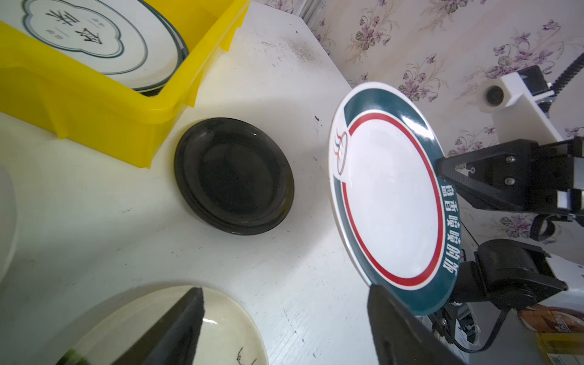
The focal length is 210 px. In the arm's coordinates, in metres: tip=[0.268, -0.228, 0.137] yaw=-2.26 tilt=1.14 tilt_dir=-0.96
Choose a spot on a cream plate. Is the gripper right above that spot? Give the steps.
Cream plate: at (221, 328)
Going straight down, the gripper lands at: (216, 315)
Error right in the picture ≈ 0.008 m
Error up in the picture ≈ -0.009 m
Picture right, in the arm's axes = (cos(yaw), sin(yaw)) = (cos(-2.26), sin(-2.26)) = (-0.636, -0.772)
Picture up, in the arm's axes = (-sin(yaw), cos(yaw)) = (0.772, -0.636)
Move = error right × picture right + error up × picture up = 0.008 × (-0.636, -0.772) + (-0.009) × (0.772, -0.636) = (-0.012, 0.000) m
Target = tip + move = (0.268, -0.228) + (-0.012, 0.000) = (0.256, -0.228) m
Length of the move = √((-0.012)² + 0.000²) = 0.012 m
Lined up (within 0.02 m)? 0.012 < 0.02, so yes
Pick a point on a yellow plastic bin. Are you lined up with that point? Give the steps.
Yellow plastic bin: at (94, 104)
Going straight down, the gripper lands at: (216, 315)
Error right in the picture ≈ -0.121 m
Error up in the picture ≈ 0.109 m
Picture right, in the arm's axes = (cos(yaw), sin(yaw)) = (cos(-2.26), sin(-2.26)) = (-0.636, -0.772)
Picture up, in the arm's axes = (-sin(yaw), cos(yaw)) = (0.772, -0.636)
Move = error right × picture right + error up × picture up = -0.121 × (-0.636, -0.772) + 0.109 × (0.772, -0.636) = (0.161, 0.024) m
Target = tip + move = (0.268, -0.228) + (0.161, 0.024) = (0.429, -0.204) m
Length of the move = √(0.161² + 0.024²) = 0.163 m
Lined up (within 0.02 m)? 0.163 ≥ 0.02, so no
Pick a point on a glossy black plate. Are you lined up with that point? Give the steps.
Glossy black plate: at (233, 175)
Going straight down, the gripper lands at: (216, 315)
Error right in the picture ≈ -0.004 m
Error up in the picture ≈ 0.140 m
Picture right, in the arm's axes = (cos(yaw), sin(yaw)) = (cos(-2.26), sin(-2.26)) = (-0.636, -0.772)
Picture up, in the arm's axes = (-sin(yaw), cos(yaw)) = (0.772, -0.636)
Move = error right × picture right + error up × picture up = -0.004 × (-0.636, -0.772) + 0.140 × (0.772, -0.636) = (0.111, -0.086) m
Target = tip + move = (0.268, -0.228) + (0.111, -0.086) = (0.379, -0.314) m
Length of the move = √(0.111² + (-0.086)²) = 0.140 m
Lined up (within 0.02 m)? 0.140 ≥ 0.02, so no
